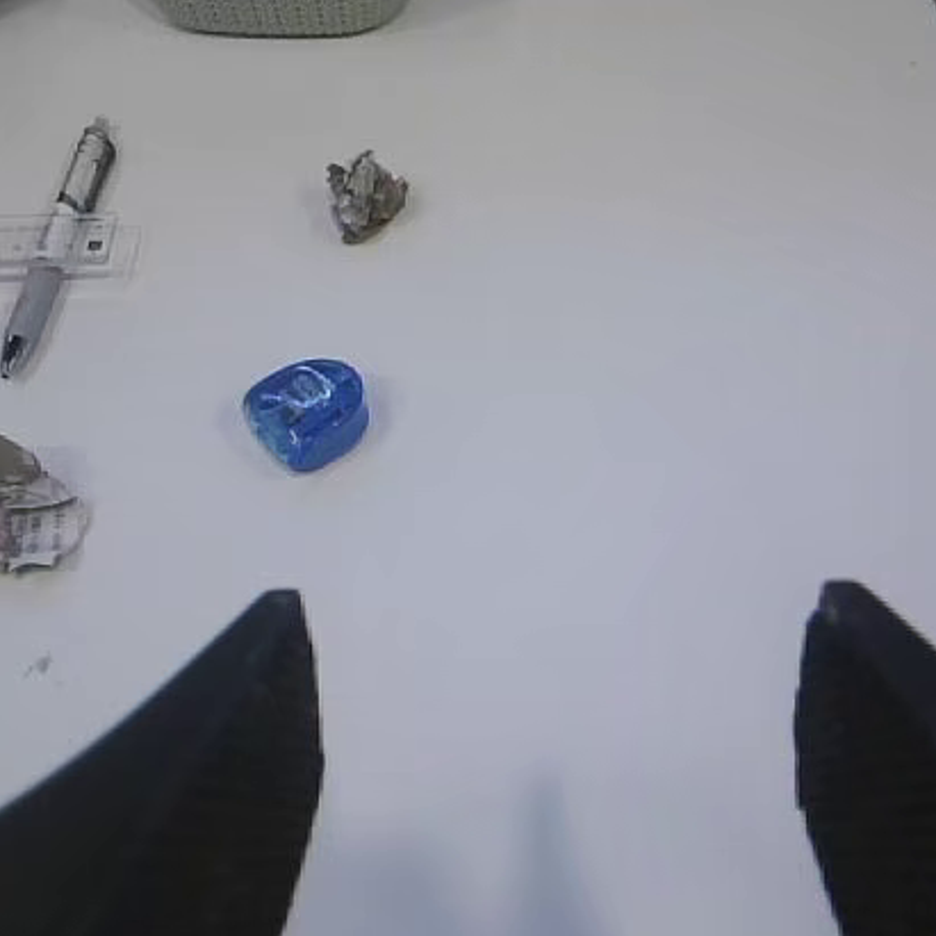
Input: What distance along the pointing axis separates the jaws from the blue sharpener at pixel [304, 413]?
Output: Around 25.1 centimeters forward.
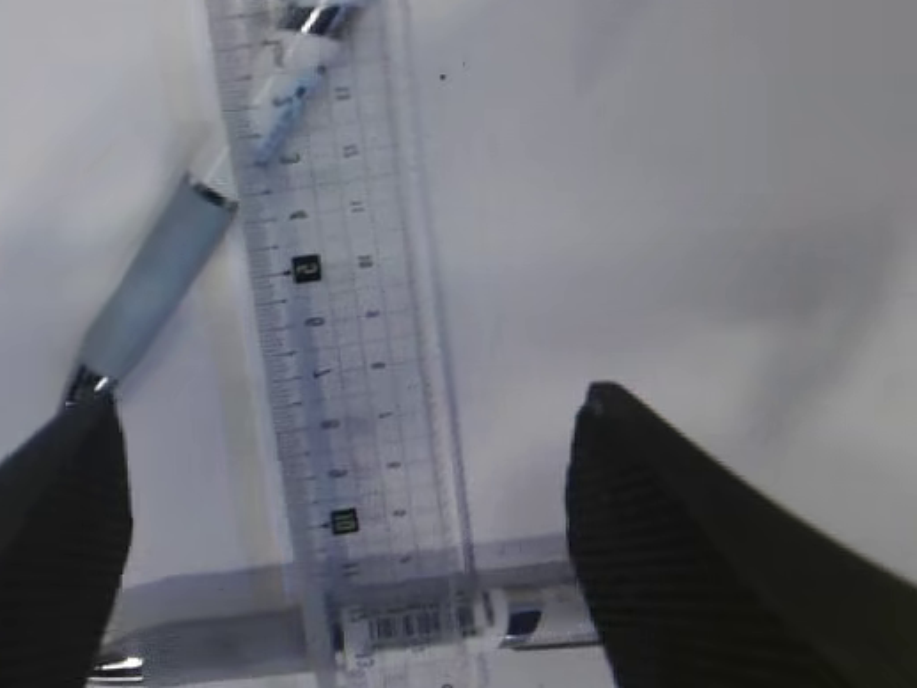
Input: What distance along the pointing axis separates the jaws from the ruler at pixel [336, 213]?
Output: Around 4.5 centimeters forward.
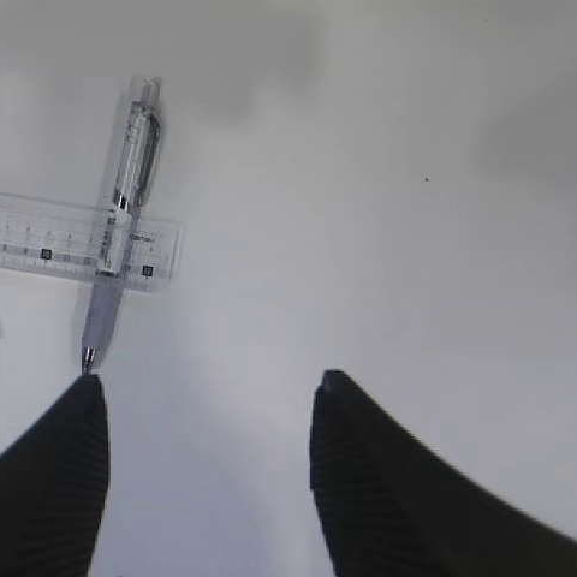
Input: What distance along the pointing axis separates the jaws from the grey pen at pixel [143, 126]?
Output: Around 18.7 centimeters forward.
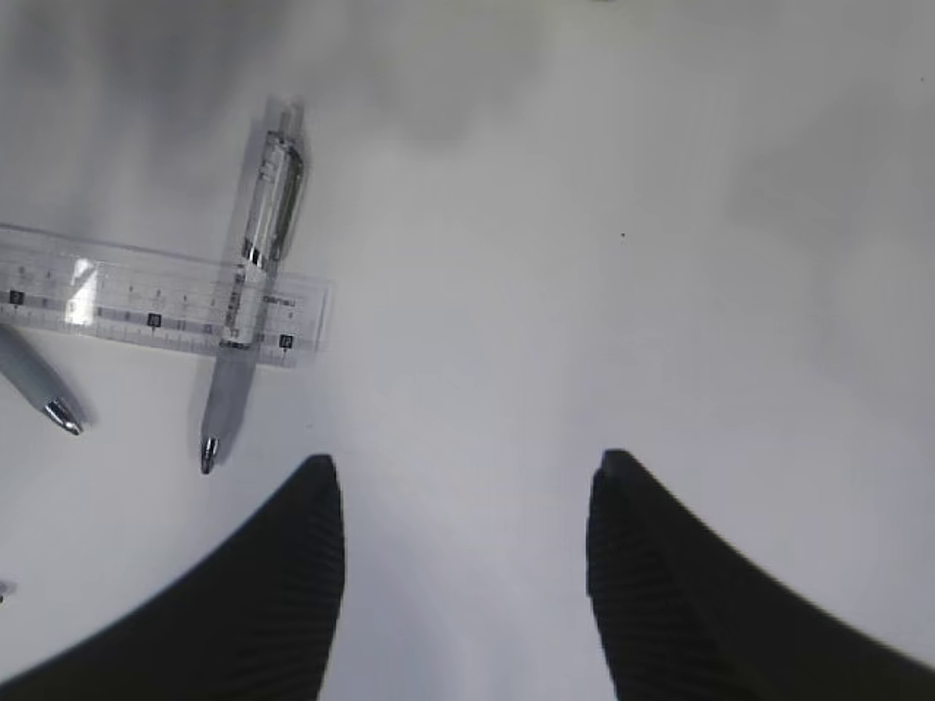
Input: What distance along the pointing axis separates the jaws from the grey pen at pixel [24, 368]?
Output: Around 15.1 centimeters forward.
